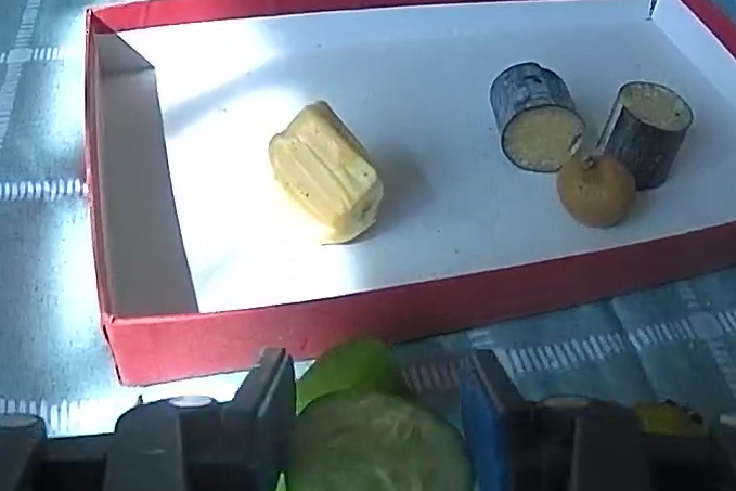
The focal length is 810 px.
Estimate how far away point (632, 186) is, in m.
0.305
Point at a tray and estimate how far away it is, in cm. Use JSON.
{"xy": [205, 275], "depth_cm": 27.6}
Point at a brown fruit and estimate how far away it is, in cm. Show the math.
Pixel: (597, 192)
Edge pixels: (557, 191), (635, 191)
Span in pixels = 635 − 557 = 78 px
Real span ≈ 3.1 cm
Depth = focal length × real span ÷ span in pixels = 810 × 3.1 ÷ 78 = 32.2 cm
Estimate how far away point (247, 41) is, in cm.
38.0
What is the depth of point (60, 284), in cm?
26.9
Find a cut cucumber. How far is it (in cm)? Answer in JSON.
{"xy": [381, 481], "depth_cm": 12.2}
